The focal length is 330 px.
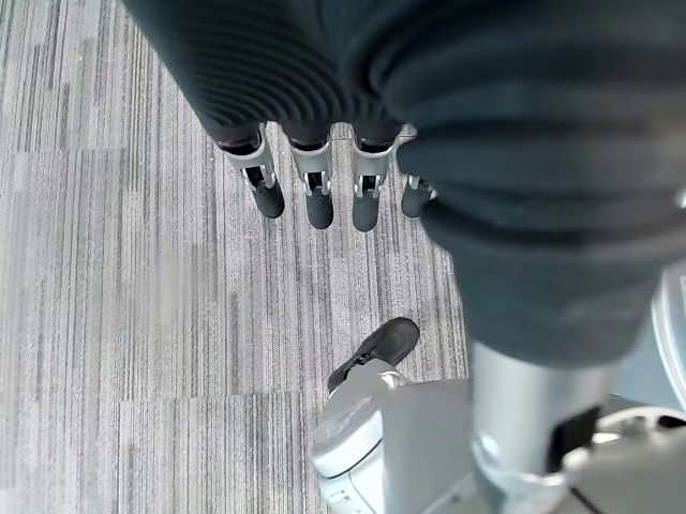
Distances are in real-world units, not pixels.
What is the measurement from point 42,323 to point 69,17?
0.559 meters

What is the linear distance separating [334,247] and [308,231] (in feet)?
0.176

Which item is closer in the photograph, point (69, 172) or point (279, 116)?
point (279, 116)

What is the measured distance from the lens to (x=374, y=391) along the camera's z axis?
10.22 inches

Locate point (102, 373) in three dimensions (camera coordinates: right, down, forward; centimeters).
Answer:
(-40.0, 15.5, 53.9)

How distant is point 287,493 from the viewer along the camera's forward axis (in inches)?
20.84

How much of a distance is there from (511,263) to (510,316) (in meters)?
0.011

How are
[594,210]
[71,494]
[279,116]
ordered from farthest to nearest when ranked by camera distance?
[71,494] → [279,116] → [594,210]

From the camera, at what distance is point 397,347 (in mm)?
526

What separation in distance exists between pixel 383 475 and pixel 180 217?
0.526m

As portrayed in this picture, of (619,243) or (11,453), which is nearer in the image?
(619,243)

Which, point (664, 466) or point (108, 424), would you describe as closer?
point (664, 466)

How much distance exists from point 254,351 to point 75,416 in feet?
0.974

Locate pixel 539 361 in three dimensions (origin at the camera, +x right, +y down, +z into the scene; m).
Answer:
(0.035, 0.016, 0.063)

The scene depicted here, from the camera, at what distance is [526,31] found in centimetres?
4.3

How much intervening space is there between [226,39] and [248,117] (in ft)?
0.086

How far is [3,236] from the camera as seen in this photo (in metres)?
0.560

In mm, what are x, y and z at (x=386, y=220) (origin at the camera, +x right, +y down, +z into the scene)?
(60, -98, 577)

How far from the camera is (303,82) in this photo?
7.3 centimetres

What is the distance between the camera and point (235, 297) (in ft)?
1.831

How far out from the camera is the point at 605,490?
0.100m

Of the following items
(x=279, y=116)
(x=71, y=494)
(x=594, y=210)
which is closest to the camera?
(x=594, y=210)

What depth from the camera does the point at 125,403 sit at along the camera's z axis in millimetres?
536
